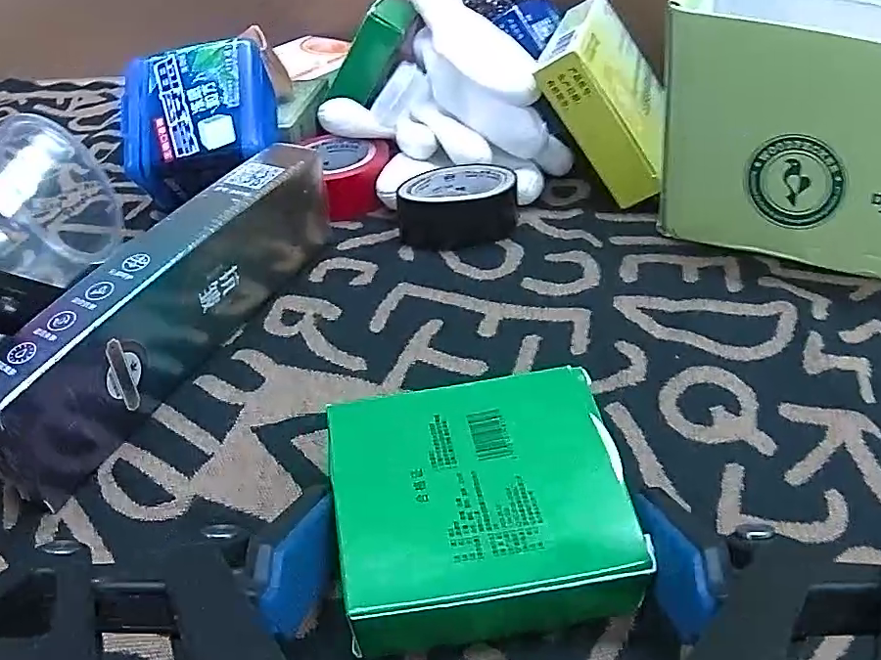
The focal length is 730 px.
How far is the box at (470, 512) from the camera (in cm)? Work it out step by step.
Actual size ≈ 5.1 cm
Opposite edges: (337, 535), (624, 486)
Size in the image = √((624 − 337)² + (535 − 486)²) = 291 px
Distance = focal length × actual size / size in the image = 730 × 5.1 / 291 = 12.8 cm
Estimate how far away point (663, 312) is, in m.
0.23
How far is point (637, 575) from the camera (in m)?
0.11
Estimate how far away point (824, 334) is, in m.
0.21
